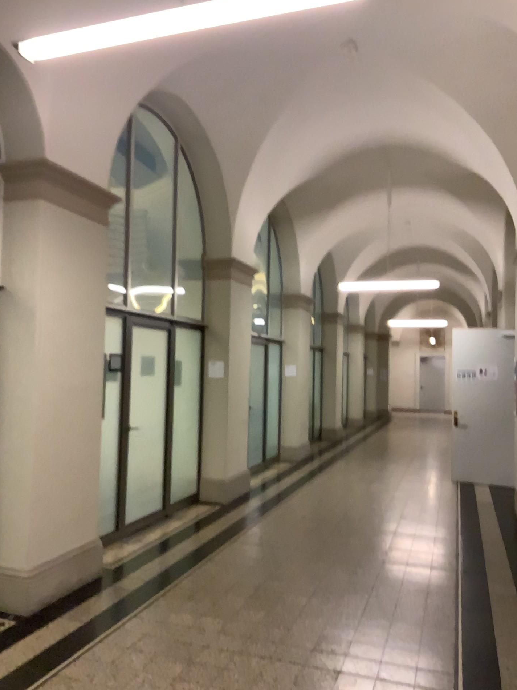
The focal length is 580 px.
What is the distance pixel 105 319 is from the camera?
4.77 m

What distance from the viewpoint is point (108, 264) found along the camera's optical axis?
483 cm

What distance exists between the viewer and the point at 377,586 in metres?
4.35

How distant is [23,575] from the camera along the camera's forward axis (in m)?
3.89

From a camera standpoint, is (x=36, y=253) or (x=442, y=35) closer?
(x=36, y=253)

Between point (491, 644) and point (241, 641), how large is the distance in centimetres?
152

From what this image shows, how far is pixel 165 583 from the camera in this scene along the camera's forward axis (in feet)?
13.9

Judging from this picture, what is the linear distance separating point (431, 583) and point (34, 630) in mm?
2767

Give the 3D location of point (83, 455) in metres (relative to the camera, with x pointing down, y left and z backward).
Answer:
(0.84, 1.33, -4.45)

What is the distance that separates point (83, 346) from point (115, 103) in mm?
1939

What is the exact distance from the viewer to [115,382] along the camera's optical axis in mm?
4878

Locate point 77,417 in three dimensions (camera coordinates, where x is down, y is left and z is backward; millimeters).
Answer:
(541, 1350, -4368)

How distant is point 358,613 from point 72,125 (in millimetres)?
3984

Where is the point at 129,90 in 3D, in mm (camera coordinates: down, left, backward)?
(-2060, 1044, -4705)

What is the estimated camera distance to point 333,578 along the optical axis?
451 centimetres

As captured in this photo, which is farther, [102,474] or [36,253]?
[102,474]

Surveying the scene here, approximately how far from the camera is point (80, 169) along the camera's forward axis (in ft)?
14.5

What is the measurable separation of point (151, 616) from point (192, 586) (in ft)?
1.39

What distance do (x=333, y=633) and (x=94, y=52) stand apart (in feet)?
14.0

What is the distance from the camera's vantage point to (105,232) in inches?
188
